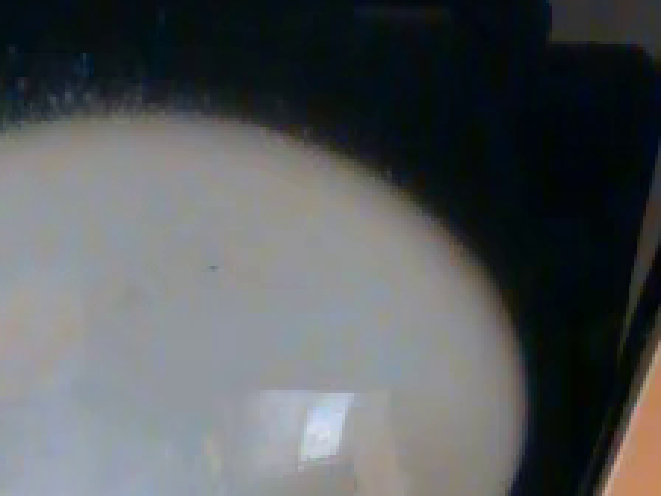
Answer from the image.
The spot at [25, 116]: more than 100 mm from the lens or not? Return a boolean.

false

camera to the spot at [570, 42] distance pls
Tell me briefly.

About 66 mm.

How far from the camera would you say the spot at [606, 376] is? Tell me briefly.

Maybe 77 mm.

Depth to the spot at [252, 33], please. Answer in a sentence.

I'd say 64 mm.

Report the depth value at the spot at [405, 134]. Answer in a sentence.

I'd say 68 mm.

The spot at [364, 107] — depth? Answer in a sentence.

It's roughly 67 mm from the lens.

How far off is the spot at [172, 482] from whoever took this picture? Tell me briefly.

Estimated at 77 mm.

